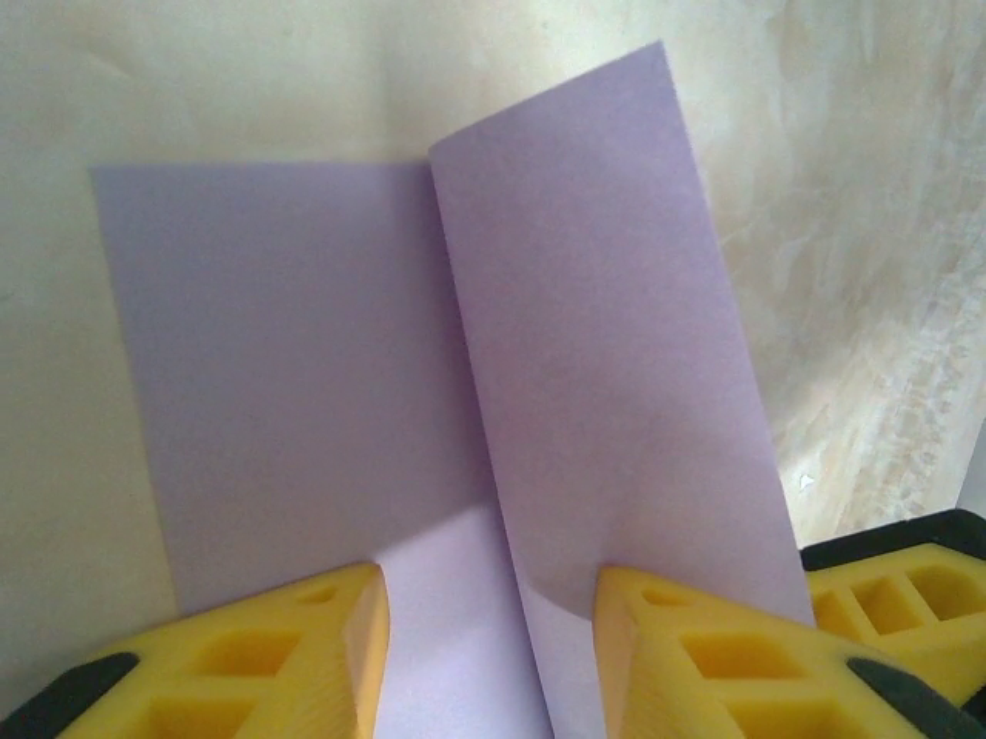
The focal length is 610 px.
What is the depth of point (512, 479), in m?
0.09
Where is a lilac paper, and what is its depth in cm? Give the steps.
Pixel: (627, 434)
Endpoints: (486, 424), (750, 361)
Apparent size = √((750 − 486)² + (424 − 361)²) = 271 px
Real size ≈ 3.6 cm
Depth = focal length × real size / apparent size = 610 × 3.6 / 271 = 8.1 cm
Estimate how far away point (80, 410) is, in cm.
6.1
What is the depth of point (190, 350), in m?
0.07
